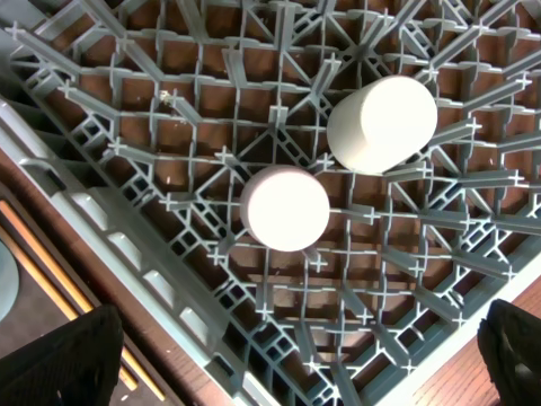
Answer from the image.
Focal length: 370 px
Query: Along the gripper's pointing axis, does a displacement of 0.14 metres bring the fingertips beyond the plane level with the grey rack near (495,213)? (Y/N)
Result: N
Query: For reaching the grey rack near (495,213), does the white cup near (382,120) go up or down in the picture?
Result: down
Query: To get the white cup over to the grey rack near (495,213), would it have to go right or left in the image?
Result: right
